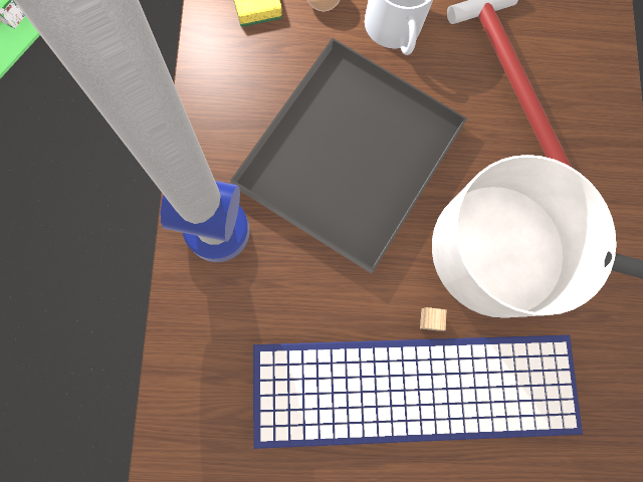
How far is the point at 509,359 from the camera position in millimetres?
664

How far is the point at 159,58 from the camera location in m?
0.288

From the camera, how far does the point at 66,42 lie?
23.2cm

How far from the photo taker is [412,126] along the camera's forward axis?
2.429 ft

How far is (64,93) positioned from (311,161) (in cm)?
133.3

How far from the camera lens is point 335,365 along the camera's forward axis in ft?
2.131

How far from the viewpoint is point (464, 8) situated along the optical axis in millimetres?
760

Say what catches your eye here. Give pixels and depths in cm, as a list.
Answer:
- cube [433,318]: 65.8 cm
- hammer [511,68]: 74.8 cm
- mug [396,22]: 70.8 cm
- keyboard [413,391]: 65.0 cm

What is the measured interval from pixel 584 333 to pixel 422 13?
507 mm

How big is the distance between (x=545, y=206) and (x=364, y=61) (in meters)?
0.341

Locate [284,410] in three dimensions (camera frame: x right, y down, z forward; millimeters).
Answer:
(-47, 219, 637)

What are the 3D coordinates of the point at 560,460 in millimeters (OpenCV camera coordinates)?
(318, 293, 657)

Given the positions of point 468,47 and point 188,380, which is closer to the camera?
point 188,380

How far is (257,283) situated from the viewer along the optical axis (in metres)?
0.683

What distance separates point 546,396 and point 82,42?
26.21 inches

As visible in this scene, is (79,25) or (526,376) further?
(526,376)

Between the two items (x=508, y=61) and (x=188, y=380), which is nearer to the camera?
(x=188, y=380)

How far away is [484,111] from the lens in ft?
2.478
